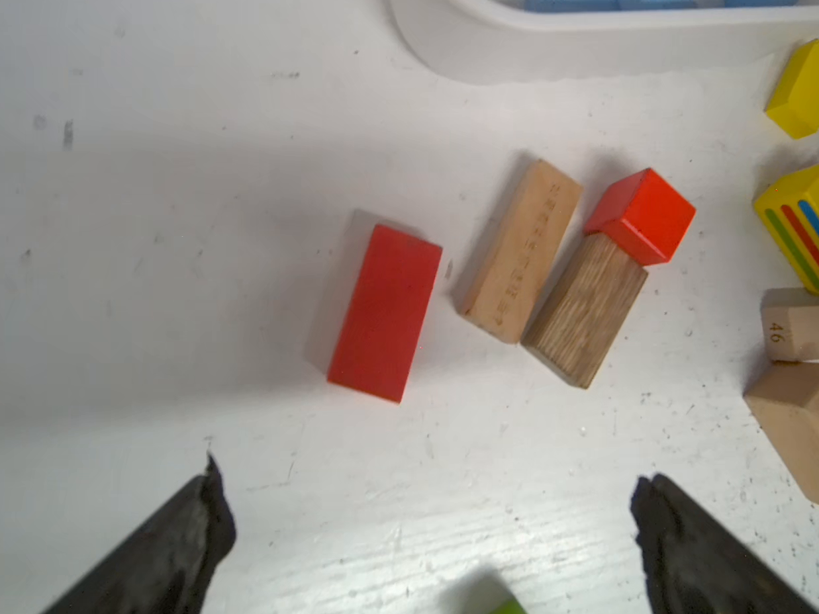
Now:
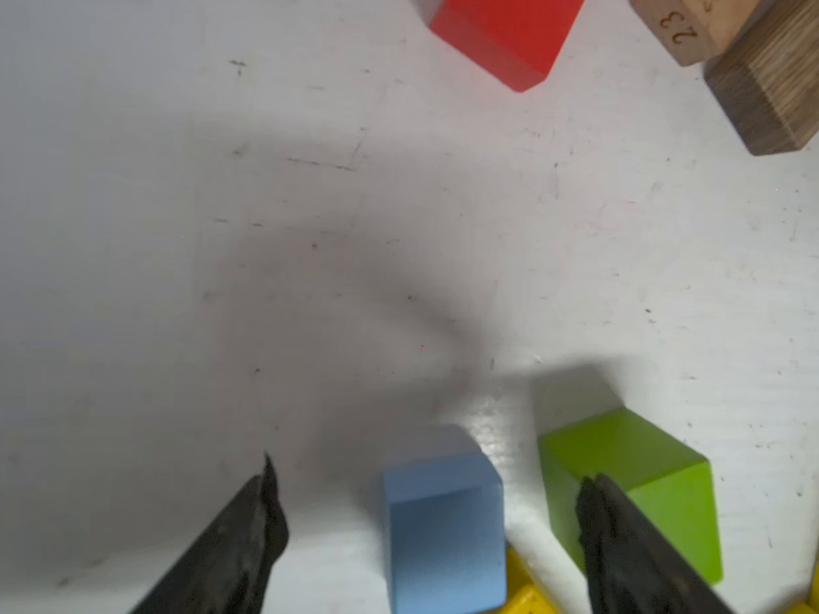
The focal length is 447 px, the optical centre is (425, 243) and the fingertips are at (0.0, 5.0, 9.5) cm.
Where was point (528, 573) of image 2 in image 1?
out of view
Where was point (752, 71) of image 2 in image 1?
[540, 348]
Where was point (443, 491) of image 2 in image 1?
out of view
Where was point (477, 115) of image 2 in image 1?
[367, 421]
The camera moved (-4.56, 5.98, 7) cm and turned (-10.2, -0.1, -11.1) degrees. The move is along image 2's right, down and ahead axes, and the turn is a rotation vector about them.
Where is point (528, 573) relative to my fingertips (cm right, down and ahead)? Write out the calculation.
Same point in image 1: out of view, so can't triangulate
Depth by eye ≈ 11.8 cm
Right of the camera ≈ 2.7 cm
Down from the camera ≈ 8.2 cm
From the fingertips = (right, down, depth) - fingertips = (2.7, 8.2, 11.8) - (0.0, 5.0, 9.5) = (2.7, 3.2, 2.3) cm
Between the fingers? no
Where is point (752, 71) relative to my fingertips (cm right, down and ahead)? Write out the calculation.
Same point in image 1: (540, 348)
Lens distortion: small
Corrected for the turn = (540, 348) rotated by (10.2, 0.1, 11.1) degrees = (523, 287)
Shift in x = 523 - 752 = -229 px
Pixels from centre = 523 - 425 = 98 px
Depth = (focal length × move right - pixels from centre × move ahead) / shift = (447 × (-4.56) - 98 × 7) / (-229) = (-2038.32 - 686) / (-229) = -2724.32 / (-229) = 11.9 cm
Right of the camera ≈ 8.7 cm
Down from the camera ≈ -4.3 cm
From the fingertips = (right, down, depth) - fingertips = (8.7, -4.3, 11.9) - (0.0, 5.0, 9.5) = (8.7, -9.3, 2.4) cm
Between the fingers? no
